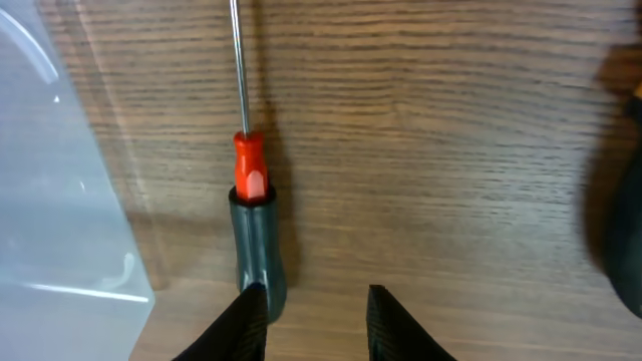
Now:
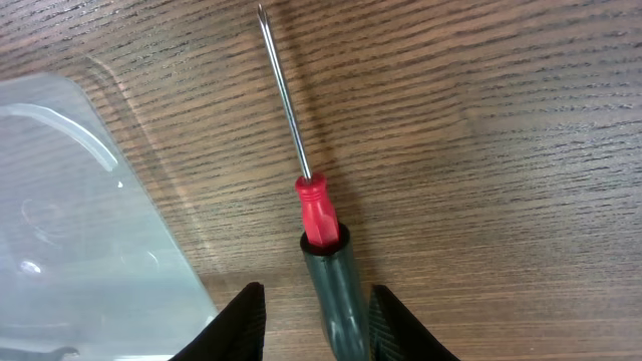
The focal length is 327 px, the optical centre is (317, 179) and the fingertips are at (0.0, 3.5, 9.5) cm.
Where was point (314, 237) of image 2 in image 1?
[243, 191]
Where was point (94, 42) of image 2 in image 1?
out of view
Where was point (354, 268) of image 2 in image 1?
[275, 230]
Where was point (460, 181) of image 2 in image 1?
[382, 167]
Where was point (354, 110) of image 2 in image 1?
[301, 80]
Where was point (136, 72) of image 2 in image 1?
out of view
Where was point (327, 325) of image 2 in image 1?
[241, 276]
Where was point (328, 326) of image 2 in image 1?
[241, 277]
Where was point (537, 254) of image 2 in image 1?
[434, 246]
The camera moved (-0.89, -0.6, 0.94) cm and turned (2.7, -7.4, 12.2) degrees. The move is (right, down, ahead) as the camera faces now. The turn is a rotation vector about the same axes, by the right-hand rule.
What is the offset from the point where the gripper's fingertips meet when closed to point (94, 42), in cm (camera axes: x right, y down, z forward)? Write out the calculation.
Match in image 1: out of view, so can't triangulate
Depth by eye ≈ 9.5 cm
Right of the camera = (x - centre x) * depth / focal length = (94 - 317) * 9.5 / 327 = -6.5 cm
Down from the camera = (y - centre y) * depth / focal length = (42 - 179) * 9.5 / 327 = -4.0 cm
Offset = (right, down, depth) - fingertips = (-6.5, -4.0, 9.5) - (0.0, 3.5, 9.5) = (-6.5, -7.5, 0.0) cm
Between the fingers? no
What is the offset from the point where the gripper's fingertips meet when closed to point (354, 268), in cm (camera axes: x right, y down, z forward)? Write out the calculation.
Match in image 1: (275, 230)
Lens distortion: small
Without the rotation = (275, 230) rotated by (-2.7, 7.4, -12.2) degrees = (330, 249)
Parallax in x = 330 - 354 = -24 px
Pixels from centre = 330 - 317 = 13 px
Depth = (focal length * move right - pixels from centre * move ahead) / parallax = (327 * (-0.89) - 13 * 0.94) / (-24) = (-291.03 - 12.22) / (-24) = -303.25 / (-24) = 12.6 cm
Right of the camera = (x - centre x) * depth / focal length = (354 - 317) * 12.6 / 327 = 1.4 cm
Down from the camera = (y - centre y) * depth / focal length = (268 - 179) * 12.6 / 327 = 3.4 cm
Offset = (right, down, depth) - fingertips = (1.4, 3.4, 12.6) - (0.0, 3.5, 9.5) = (1.4, -0.1, 3.1) cm
Between the fingers? no
